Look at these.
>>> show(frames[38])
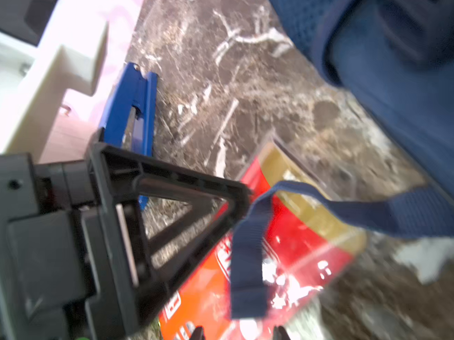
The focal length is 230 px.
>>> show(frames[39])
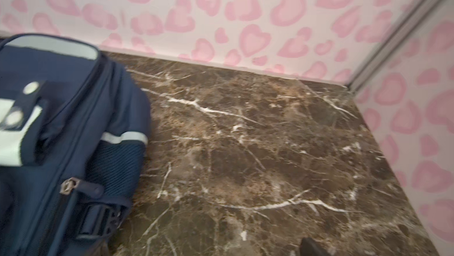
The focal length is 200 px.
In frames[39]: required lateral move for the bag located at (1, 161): left
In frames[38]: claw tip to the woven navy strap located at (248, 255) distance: 2.0 inches
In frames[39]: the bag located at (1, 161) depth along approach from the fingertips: 3.2 inches
